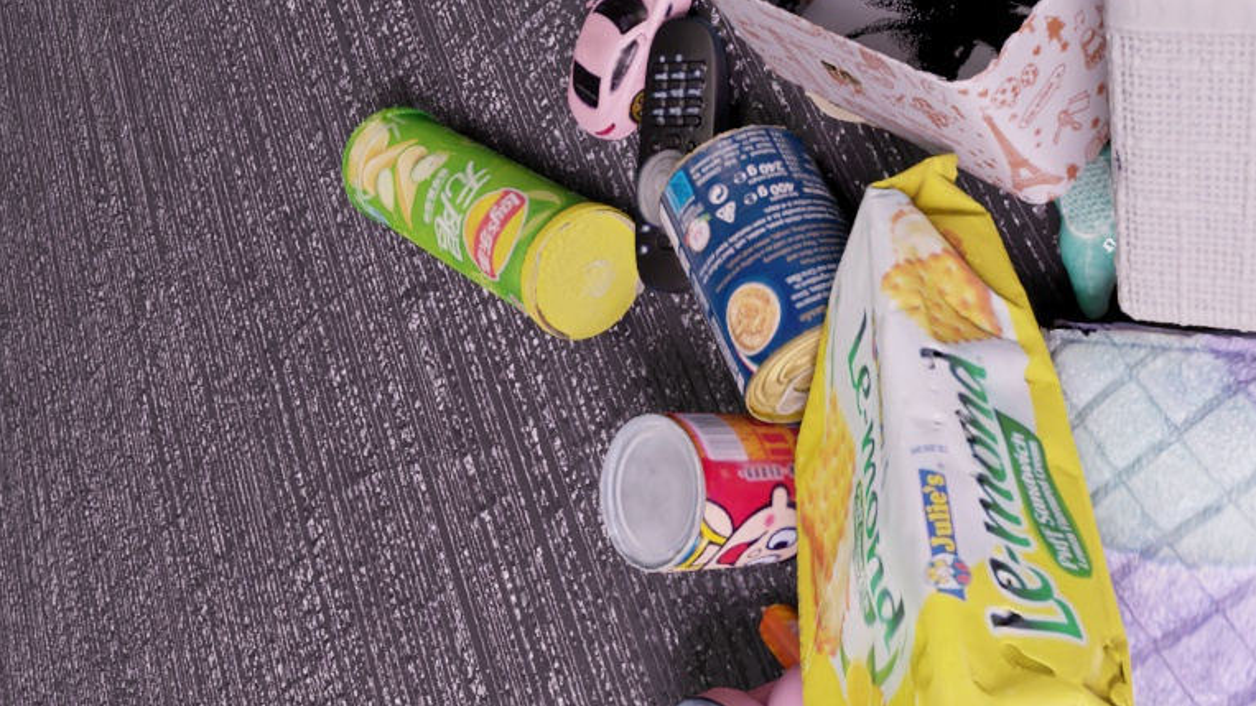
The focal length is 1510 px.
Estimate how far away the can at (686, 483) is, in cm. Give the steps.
Opposite edges: (598, 492), (793, 492)
Real span across the line of sight ≈ 8.4 cm
Span in the image = 793 - 598 = 195 px
Distance = focal length * real span / span in the image = 1510 * 8.4 / 195 = 65.0 cm
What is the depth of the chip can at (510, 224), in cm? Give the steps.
Opposite edges: (344, 148), (637, 296)
Real span across the line of sight ≈ 18.1 cm
Span in the image = sqrt((637 - 344)^2 + (296 - 148)^2) = 328 px
Distance = focal length * real span / span in the image = 1510 * 18.1 / 328 = 83.3 cm
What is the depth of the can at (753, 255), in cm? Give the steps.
Opposite edges: (683, 158), (802, 416)
Real span across the line of sight ≈ 12.4 cm
Span in the image = sqrt((802 - 683)^2 + (416 - 158)^2) = 284 px
Distance = focal length * real span / span in the image = 1510 * 12.4 / 284 = 65.9 cm
